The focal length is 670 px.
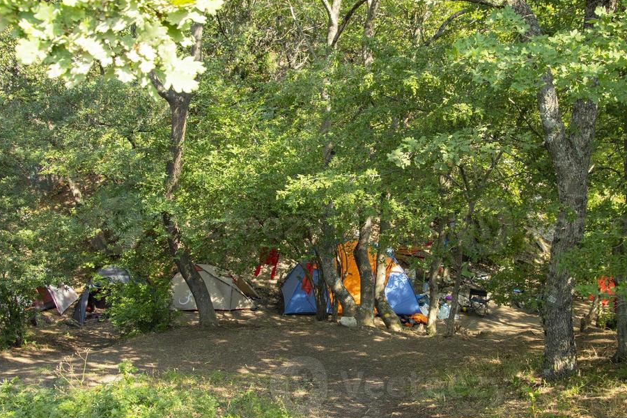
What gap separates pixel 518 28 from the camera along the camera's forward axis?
22.7 ft

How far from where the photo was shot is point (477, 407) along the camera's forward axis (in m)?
7.84

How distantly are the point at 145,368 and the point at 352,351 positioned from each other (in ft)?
12.3

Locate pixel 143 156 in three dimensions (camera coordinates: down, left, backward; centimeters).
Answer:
(-103, 337, -1356)

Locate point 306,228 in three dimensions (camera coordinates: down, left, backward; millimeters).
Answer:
(430, 130, -14188)

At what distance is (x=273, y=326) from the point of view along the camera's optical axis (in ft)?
50.5

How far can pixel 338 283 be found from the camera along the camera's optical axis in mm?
15508

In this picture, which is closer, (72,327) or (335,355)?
(335,355)

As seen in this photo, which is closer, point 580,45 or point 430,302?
point 580,45

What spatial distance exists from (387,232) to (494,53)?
20.0 feet

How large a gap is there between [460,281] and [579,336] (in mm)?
2412

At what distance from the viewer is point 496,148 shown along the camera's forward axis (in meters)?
8.58

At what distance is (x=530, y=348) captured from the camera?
10974 millimetres

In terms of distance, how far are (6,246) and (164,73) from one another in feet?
36.7

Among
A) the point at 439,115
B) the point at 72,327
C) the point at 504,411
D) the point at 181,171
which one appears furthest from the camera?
the point at 72,327

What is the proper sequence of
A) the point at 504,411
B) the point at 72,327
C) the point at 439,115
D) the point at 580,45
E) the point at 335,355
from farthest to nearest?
the point at 72,327
the point at 335,355
the point at 439,115
the point at 504,411
the point at 580,45

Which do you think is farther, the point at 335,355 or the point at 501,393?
the point at 335,355

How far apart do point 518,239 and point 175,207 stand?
675 cm

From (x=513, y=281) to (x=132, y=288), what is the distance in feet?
28.9

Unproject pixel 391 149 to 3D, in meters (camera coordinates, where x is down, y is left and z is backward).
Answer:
(-0.90, -1.20, -10.23)

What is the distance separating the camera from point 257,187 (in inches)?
502

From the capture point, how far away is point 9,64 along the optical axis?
1538cm

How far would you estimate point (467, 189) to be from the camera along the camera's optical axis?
1066 cm
